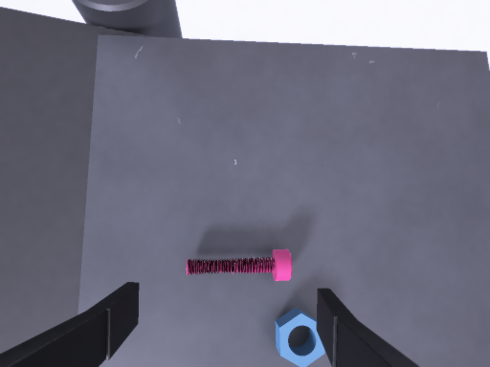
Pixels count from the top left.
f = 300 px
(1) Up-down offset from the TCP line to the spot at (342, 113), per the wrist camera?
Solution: up: 11.3 centimeters
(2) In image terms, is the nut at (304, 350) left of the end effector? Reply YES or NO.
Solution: NO
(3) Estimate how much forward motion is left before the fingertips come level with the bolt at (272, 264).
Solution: approximately 9.1 centimeters
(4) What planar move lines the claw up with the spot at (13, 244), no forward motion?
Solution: left: 16.7 centimeters, up: 0.6 centimeters
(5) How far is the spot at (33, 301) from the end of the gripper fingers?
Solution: approximately 17.5 centimeters
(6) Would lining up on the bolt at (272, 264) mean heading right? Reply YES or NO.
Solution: YES
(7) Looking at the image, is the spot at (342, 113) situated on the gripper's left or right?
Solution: right
